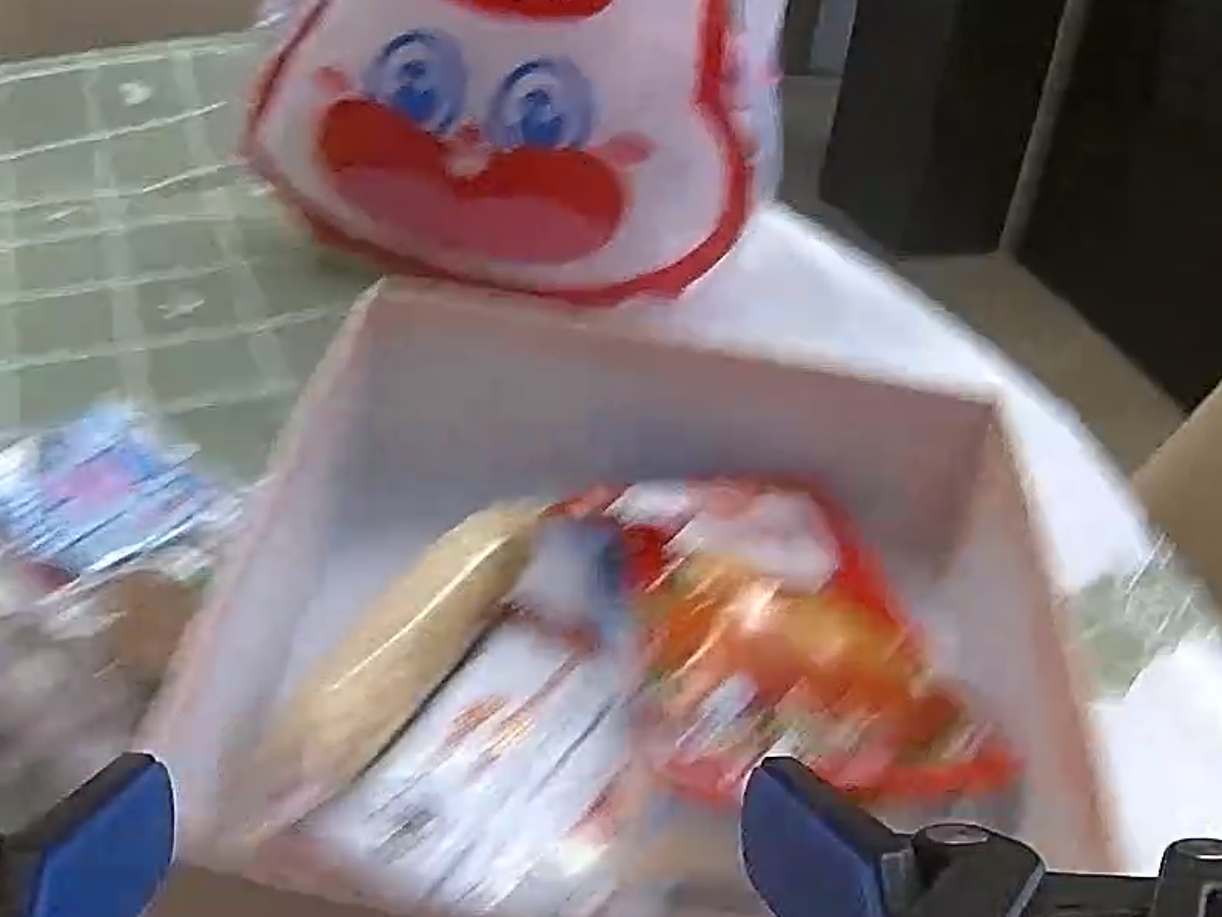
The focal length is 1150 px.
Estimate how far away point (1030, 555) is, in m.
0.28
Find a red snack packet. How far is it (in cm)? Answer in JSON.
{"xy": [811, 634], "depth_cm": 27.4}
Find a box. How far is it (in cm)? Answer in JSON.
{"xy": [1042, 541], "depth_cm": 27.6}
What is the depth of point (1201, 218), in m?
1.80
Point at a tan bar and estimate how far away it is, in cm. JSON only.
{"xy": [426, 618], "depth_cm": 29.4}
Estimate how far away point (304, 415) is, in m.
0.29
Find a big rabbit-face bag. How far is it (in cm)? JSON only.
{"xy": [518, 79], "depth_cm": 40.6}
